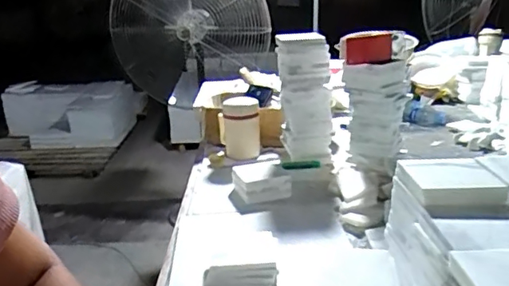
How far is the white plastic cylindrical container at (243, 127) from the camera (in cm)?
137.3
